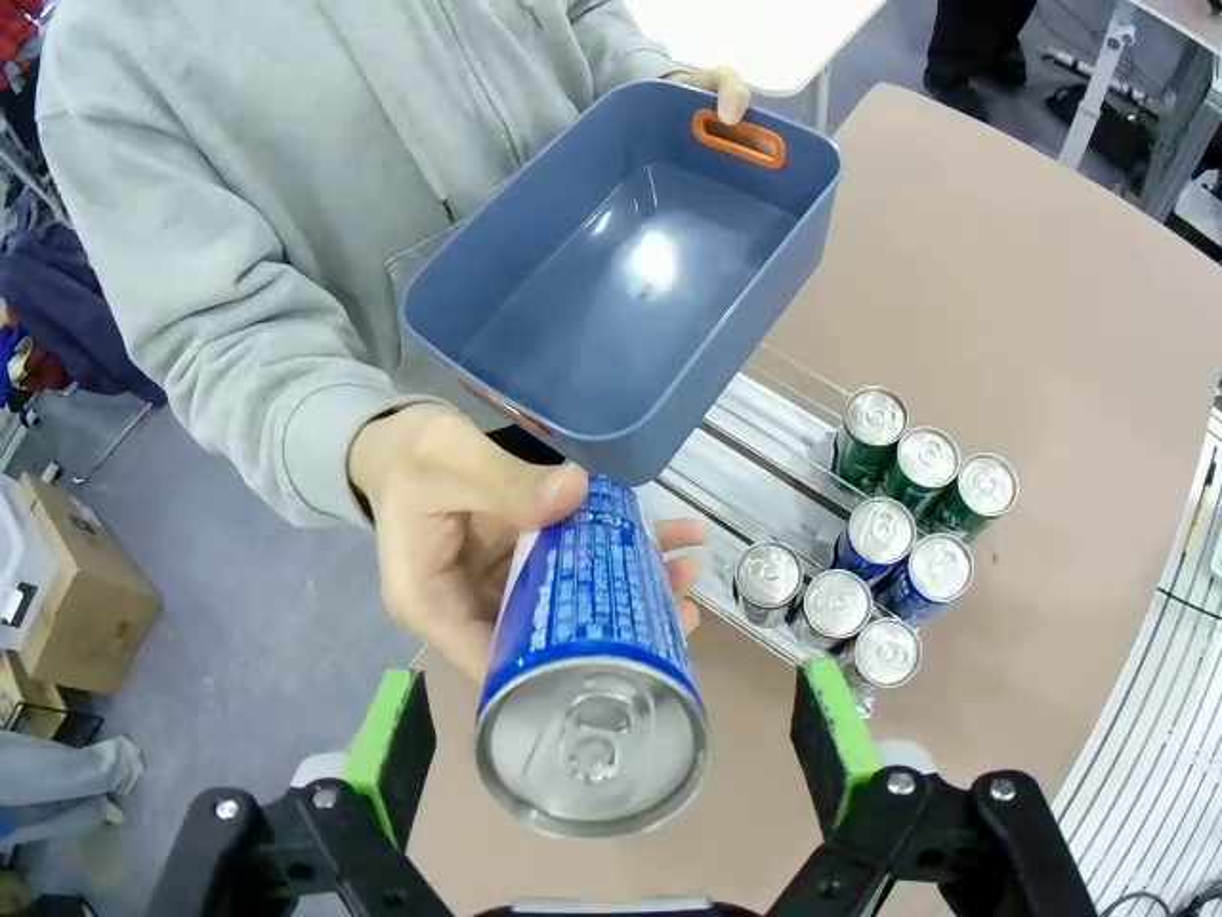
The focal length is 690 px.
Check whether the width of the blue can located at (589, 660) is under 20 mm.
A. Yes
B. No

B

